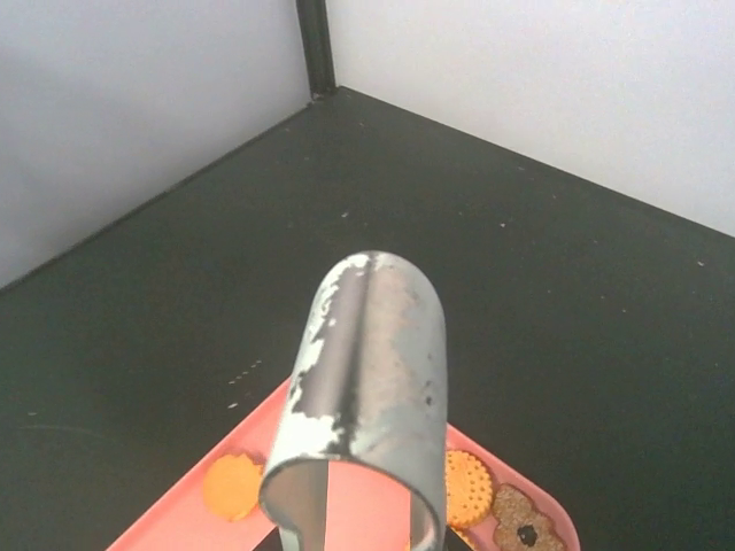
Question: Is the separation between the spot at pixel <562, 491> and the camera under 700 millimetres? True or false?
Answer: true

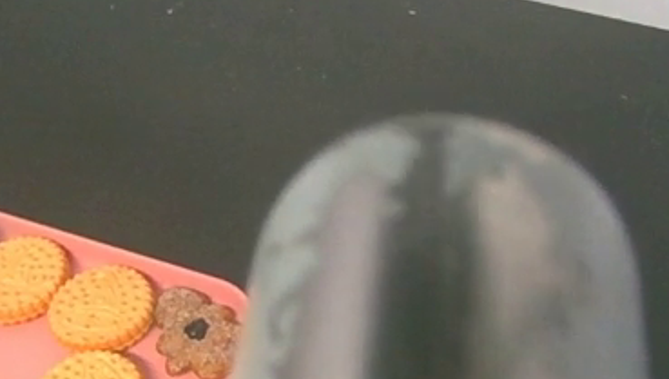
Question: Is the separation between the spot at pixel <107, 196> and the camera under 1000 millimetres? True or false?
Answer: true

